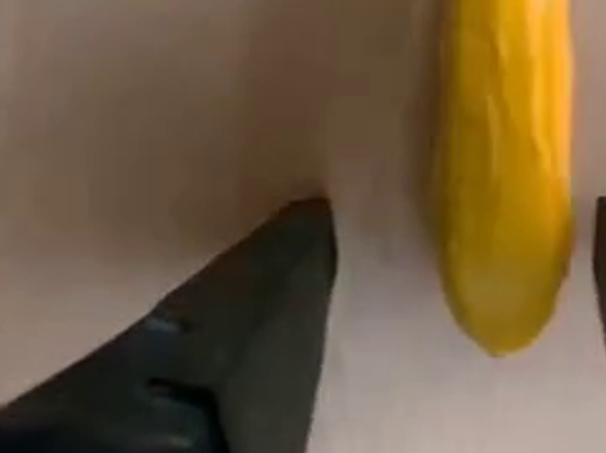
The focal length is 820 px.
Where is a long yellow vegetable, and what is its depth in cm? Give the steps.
Pixel: (501, 84)
Opposite edges: (436, 85), (572, 85)
Apparent span = 572 − 436 = 136 px
Physical span ≈ 1.5 cm
Depth = focal length × physical span ÷ apparent span = 820 × 1.5 ÷ 136 = 9.0 cm
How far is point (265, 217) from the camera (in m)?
0.103
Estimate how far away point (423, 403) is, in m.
0.111
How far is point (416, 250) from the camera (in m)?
0.106
